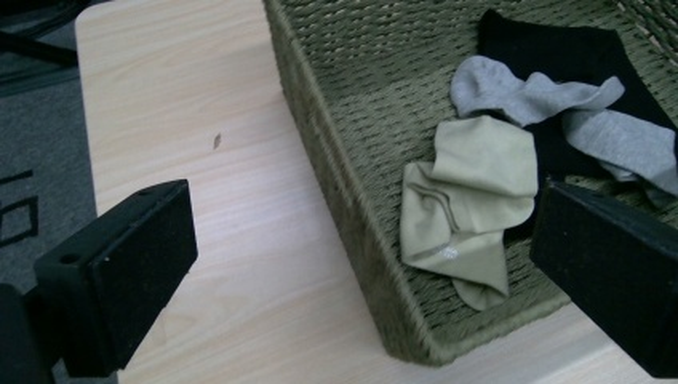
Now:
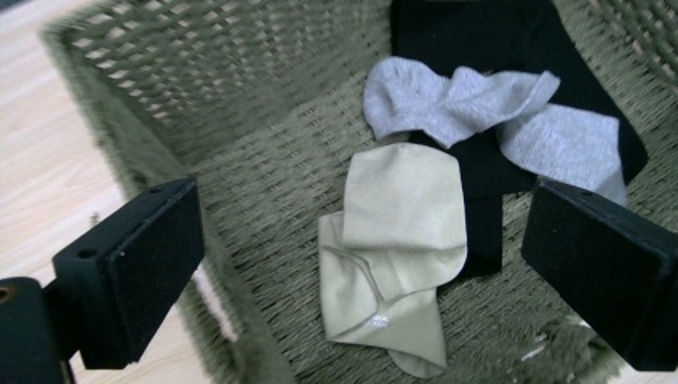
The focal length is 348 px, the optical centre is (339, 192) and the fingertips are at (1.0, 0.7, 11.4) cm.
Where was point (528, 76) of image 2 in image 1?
[594, 86]
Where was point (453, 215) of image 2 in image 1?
[527, 169]
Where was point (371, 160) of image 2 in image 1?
[457, 126]
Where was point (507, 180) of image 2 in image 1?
[571, 161]
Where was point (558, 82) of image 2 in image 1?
[623, 90]
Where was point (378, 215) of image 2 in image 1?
[464, 157]
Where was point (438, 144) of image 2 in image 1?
[514, 122]
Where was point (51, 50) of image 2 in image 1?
out of view
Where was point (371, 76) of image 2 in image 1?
[461, 66]
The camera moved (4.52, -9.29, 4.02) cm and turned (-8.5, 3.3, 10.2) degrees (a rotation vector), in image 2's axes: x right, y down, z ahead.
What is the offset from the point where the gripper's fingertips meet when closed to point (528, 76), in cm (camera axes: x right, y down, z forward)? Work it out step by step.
In image 1: (594, 86)
Lens distortion: small
With the camera's turn undone = (594, 86) rotated by (8.5, -3.3, -10.2) degrees = (553, -12)
Parallax in y = -12 - 76 = -88 px
Pixels from centre = -12 - 192 = -204 px
Depth = (focal length * move down - pixels from centre * move ahead) / parallax = (348 * (-9.29) - (-204) * 4.02) / (-88) = (-3232.92 - (-820.08)) / (-88) = -2412.84 / (-88) = 27.4 cm
Right of the camera = (x - centre x) * depth / focal length = (528 - 339) * 27.4 / 348 = 14.9 cm
Down from the camera = (y - centre y) * depth / focal length = (76 - 192) * 27.4 / 348 = -9.1 cm
From the fingertips = (right, down, depth) - fingertips = (14.9, -9.1, 27.4) - (1.0, 0.7, 11.4) = (13.9, -9.8, 16.0) cm
Would the fingertips close on that exact spot? no
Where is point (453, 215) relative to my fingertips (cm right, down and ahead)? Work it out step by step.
In image 1: (527, 169)
Lens distortion: small
With the camera's turn undone = (527, 169) rotated by (8.5, -3.3, -10.2) degrees = (495, 86)
Parallax in y = 86 - 215 = -129 px
Pixels from centre = 86 - 192 = -106 px
Depth = (focal length * move down - pixels from centre * move ahead) / parallax = (348 * (-9.29) - (-106) * 4.02) / (-129) = (-3232.92 - (-426.12)) / (-129) = -2806.8 / (-129) = 21.8 cm
Right of the camera = (x - centre x) * depth / focal length = (453 - 339) * 21.8 / 348 = 7.1 cm
Down from the camera = (y - centre y) * depth / focal length = (215 - 192) * 21.8 / 348 = 1.4 cm
From the fingertips = (right, down, depth) - fingertips = (7.1, 1.4, 21.8) - (1.0, 0.7, 11.4) = (6.1, 0.7, 10.4) cm
Would the fingertips close on that exact spot? no
